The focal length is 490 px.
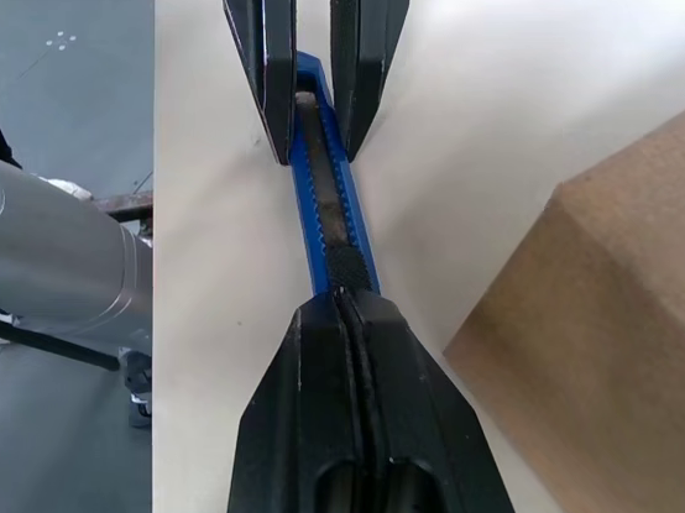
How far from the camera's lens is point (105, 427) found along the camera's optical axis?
78.3 cm

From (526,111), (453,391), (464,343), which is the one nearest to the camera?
(453,391)

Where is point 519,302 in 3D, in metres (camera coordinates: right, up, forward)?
(0.027, -0.007, 0.074)

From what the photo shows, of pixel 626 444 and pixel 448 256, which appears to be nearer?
pixel 626 444

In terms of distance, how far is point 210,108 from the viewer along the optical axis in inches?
5.83

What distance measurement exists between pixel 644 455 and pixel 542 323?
0.071 ft

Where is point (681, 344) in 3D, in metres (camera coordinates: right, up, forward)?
(0.038, -0.010, 0.056)

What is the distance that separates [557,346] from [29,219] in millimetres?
301

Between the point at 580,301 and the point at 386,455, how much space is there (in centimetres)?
3.2

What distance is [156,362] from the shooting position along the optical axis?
0.345ft

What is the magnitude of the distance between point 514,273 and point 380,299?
0.02 m

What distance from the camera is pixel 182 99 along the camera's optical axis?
150 millimetres

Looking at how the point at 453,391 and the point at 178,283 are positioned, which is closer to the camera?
the point at 453,391

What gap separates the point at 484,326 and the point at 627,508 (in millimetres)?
34

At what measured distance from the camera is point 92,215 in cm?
32.8

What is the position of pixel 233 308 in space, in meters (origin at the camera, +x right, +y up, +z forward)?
(-0.026, -0.012, 0.114)

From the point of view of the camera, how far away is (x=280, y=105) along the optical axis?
0.378 ft

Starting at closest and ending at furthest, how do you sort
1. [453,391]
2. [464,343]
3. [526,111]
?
1. [453,391]
2. [464,343]
3. [526,111]

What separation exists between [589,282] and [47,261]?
31.2cm

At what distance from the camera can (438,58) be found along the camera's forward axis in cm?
15.5

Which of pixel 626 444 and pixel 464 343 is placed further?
pixel 464 343

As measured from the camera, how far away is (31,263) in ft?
0.93

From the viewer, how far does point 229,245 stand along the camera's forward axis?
12.3cm
